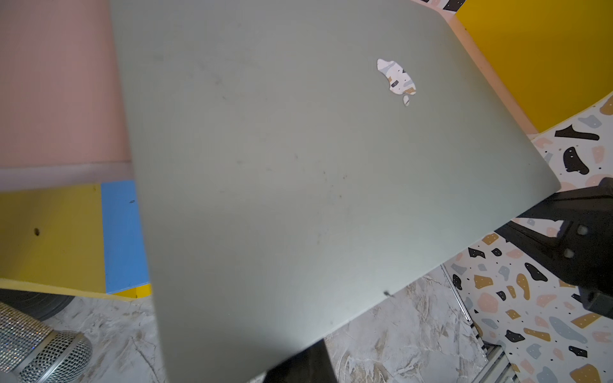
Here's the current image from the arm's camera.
Query: Who is nearer to the camera, the lid @ <298, 182> or the spot at <423, 89>?
Result: The lid @ <298, 182>
Query: i need the depth for the spot at <528, 306>
Result: 56.7 cm
Query: Estimate the real-world distance between the spot at <528, 306> and the lid @ <298, 182>.
Result: 81.4 cm
Query: Identify whichever of the spot at <467, 114> and the spot at <251, 32> lies farther from the camera.
Result: The spot at <467, 114>
Query: From where this photo was taken, how far away is the spot at <457, 162>?
Result: 13.8 cm
